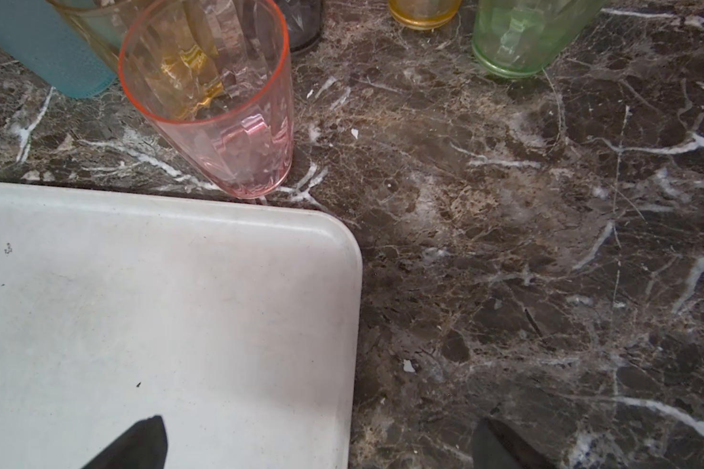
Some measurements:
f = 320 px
Quick one: fingertip distance to the tray @ (65,312), in cm? No need to be exact.
21cm
Based on the wrist camera, what up or down move of the end effector aligns it with the short pink tumbler @ (189,61), in cm? No need to be exact.
10cm up
Please report the left/right offset of the short pink tumbler @ (189,61) from the gripper. Answer in cm. No need to be exact.
8cm to the left
Along the gripper's axis, how far is the short pink tumbler @ (189,61) ahead of the jaws, in cm? No need to be exact.
15cm
